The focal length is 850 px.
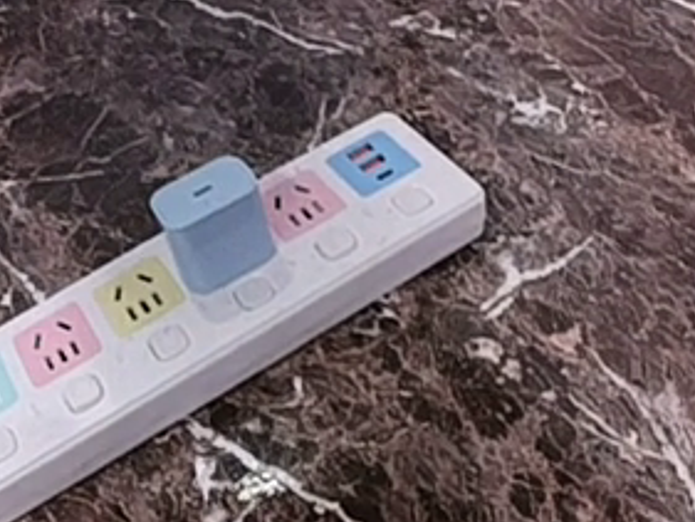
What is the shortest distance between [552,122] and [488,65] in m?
0.06

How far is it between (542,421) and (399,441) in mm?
60

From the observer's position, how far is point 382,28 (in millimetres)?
523

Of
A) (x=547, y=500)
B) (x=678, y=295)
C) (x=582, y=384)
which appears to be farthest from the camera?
(x=678, y=295)

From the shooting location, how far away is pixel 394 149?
40.5cm

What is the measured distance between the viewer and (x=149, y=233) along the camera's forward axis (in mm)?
430

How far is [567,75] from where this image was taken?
47.7 centimetres

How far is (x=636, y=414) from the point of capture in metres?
0.34

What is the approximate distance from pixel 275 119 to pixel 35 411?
22.2 cm

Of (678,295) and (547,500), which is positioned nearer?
(547,500)

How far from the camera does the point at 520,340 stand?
365mm

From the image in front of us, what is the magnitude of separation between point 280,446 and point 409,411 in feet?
0.18

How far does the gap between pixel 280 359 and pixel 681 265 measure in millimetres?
192

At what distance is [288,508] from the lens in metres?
0.33

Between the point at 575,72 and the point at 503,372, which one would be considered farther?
the point at 575,72

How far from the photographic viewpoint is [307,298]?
35.4 centimetres

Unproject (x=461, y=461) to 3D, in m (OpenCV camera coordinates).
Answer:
(0.046, 0.080, 0.331)

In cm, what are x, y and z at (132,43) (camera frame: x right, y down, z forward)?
(-14.4, -14.7, 54.6)

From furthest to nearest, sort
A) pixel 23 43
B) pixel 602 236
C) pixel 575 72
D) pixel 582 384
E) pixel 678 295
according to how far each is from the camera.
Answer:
pixel 23 43 > pixel 575 72 > pixel 602 236 > pixel 678 295 > pixel 582 384

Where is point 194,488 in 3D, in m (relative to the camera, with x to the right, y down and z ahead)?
(-0.063, 0.093, 0.335)

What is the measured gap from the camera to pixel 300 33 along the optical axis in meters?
0.53

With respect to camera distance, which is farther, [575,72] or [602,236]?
[575,72]

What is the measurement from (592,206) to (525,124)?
67 millimetres
